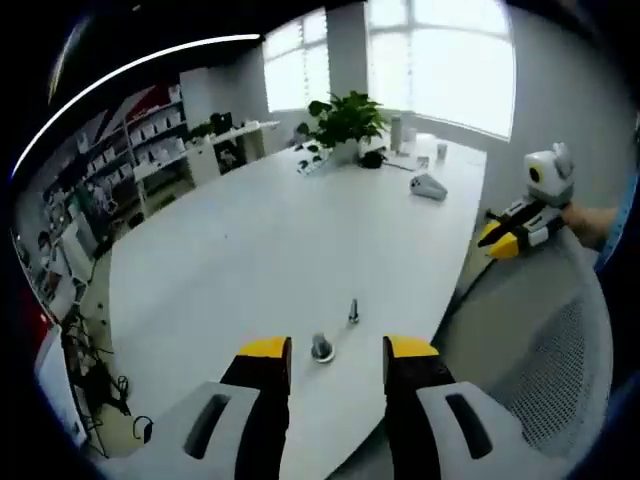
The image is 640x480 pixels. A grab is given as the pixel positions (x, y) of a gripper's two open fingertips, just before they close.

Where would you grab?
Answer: [[339, 305], [368, 317]]

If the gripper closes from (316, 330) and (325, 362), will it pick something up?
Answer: Yes

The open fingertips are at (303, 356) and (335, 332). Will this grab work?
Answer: Yes

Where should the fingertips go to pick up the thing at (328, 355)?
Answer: [[308, 353], [334, 338]]

